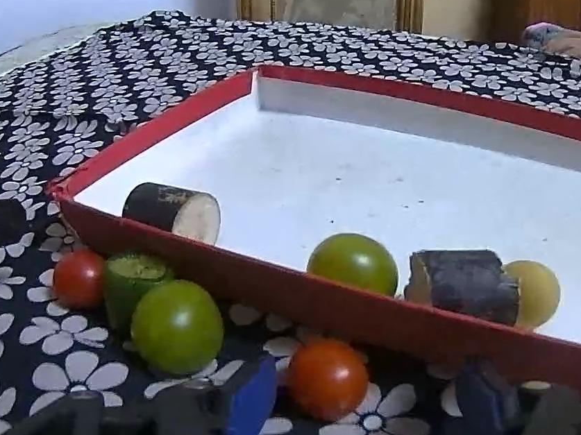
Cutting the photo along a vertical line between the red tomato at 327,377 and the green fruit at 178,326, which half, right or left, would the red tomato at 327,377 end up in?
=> right
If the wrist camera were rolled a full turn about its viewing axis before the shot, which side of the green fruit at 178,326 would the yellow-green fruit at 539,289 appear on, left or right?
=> right
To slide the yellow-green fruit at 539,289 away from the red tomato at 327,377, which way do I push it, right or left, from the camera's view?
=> right
